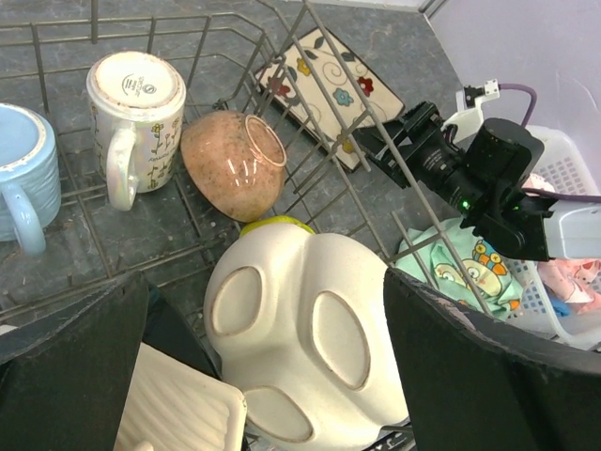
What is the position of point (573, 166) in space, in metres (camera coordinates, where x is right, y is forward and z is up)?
(0.491, 0.767, 0.106)

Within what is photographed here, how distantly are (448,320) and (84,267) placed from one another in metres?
0.42

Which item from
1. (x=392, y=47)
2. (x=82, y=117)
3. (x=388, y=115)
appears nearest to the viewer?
(x=82, y=117)

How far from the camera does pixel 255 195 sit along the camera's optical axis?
41.5cm

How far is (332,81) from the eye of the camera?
2.222ft

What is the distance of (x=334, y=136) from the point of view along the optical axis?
641 mm

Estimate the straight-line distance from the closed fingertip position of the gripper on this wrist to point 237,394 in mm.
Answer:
96

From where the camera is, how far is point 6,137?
0.31 metres

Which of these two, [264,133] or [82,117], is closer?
[264,133]

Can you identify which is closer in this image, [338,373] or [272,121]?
[338,373]

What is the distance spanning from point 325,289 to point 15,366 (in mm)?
256

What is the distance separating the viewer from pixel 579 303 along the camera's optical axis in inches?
26.71

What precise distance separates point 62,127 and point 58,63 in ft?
0.31

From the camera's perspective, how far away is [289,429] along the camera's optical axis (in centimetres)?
33.9

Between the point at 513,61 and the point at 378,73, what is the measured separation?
0.932 ft

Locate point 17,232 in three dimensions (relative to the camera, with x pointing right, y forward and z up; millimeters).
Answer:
(-222, 300, -6)

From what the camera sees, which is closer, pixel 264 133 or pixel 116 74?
pixel 116 74

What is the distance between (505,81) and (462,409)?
2.984ft

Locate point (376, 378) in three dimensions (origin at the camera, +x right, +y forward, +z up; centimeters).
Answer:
(5.5, 30.3, -11.3)

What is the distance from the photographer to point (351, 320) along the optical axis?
306 millimetres

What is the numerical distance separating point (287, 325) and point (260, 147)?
0.18 meters

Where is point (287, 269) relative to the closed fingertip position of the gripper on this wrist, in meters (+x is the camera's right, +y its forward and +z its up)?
(0.002, 0.191, -0.017)

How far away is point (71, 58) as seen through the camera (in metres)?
0.49

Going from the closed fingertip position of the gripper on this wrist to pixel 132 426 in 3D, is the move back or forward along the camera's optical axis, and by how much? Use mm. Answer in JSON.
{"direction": "forward", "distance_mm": 71}

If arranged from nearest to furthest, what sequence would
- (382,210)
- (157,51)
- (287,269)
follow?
(287,269) → (157,51) → (382,210)

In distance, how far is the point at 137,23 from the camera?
0.56 m

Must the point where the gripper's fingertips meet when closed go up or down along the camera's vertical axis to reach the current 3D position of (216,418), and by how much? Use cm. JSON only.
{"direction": "down", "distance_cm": 8.3}
